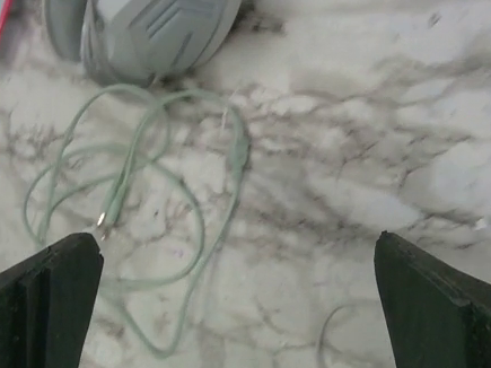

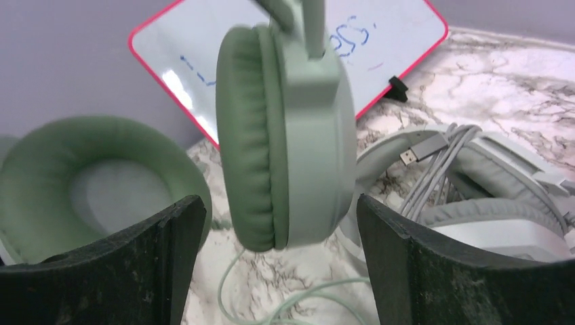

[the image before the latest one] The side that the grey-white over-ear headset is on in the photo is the left.
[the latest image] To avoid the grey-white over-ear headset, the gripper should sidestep left.
